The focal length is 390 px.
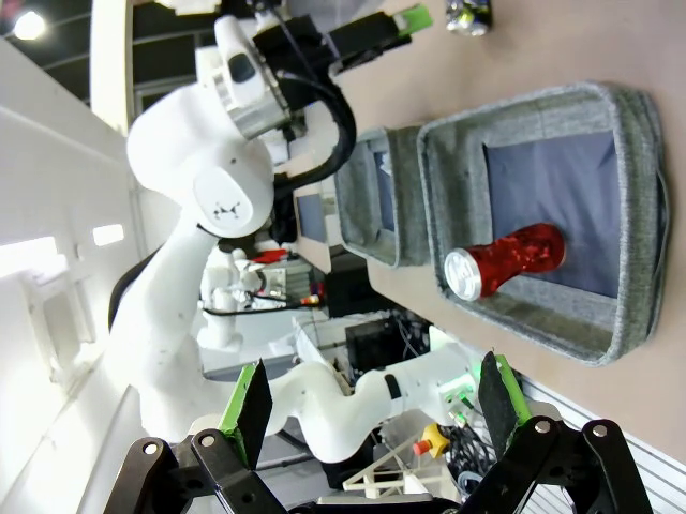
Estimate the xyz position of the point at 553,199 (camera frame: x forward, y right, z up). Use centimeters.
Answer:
(36.6, 22.3, 6.9)

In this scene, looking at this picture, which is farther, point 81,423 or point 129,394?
point 129,394

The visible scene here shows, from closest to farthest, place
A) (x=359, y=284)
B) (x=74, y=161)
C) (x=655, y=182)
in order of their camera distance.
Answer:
(x=655, y=182) < (x=359, y=284) < (x=74, y=161)

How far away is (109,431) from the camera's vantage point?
2.58 meters

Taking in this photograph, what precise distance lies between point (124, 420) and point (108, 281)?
4.694 feet

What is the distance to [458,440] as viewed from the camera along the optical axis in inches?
35.76

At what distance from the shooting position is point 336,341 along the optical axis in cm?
298.1

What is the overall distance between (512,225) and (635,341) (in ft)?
0.71

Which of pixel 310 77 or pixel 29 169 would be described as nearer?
pixel 310 77

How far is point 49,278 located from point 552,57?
3.01 metres

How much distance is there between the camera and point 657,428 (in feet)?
0.85

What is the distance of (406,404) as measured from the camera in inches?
31.48

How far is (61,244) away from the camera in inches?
100.61

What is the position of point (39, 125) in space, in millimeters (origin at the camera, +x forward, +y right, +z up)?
(2241, -2319, 1079)

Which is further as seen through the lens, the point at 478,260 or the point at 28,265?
the point at 28,265

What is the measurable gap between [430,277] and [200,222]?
0.41 meters

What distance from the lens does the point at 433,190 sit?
1.558 ft

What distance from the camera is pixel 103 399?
2668 mm

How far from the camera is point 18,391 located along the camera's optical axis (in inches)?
60.88

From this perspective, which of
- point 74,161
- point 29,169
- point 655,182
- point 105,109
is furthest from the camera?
point 105,109

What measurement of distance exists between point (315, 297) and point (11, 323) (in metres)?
1.78

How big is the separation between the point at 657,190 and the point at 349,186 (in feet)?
2.12

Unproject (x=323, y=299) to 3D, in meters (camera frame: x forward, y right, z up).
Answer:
(1.911, -0.084, -0.163)
